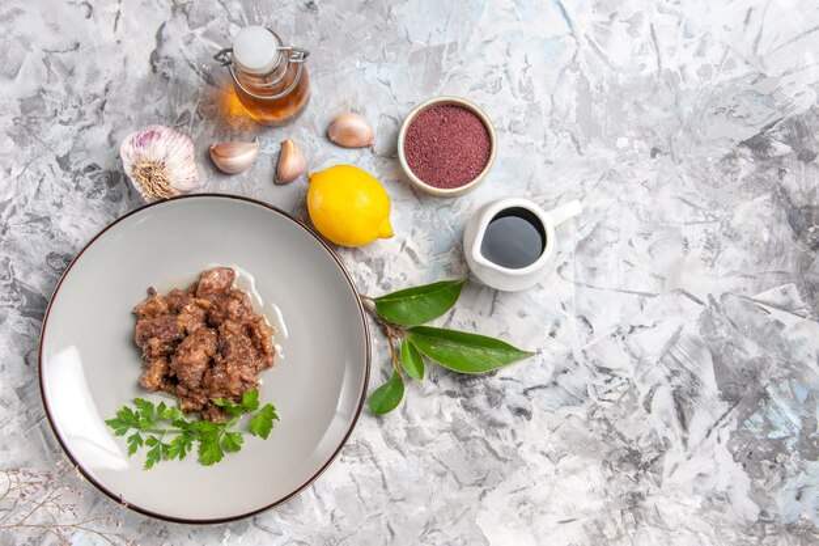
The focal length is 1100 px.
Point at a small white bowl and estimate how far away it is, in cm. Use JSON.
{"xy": [404, 135], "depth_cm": 89.4}
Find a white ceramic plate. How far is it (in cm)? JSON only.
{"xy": [115, 360], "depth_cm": 88.2}
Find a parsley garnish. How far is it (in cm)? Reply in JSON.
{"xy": [190, 431], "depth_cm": 87.4}
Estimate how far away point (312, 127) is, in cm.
91.9
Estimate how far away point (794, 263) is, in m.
0.92
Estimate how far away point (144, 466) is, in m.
0.87
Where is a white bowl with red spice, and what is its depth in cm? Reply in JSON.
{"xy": [446, 145], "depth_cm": 89.4}
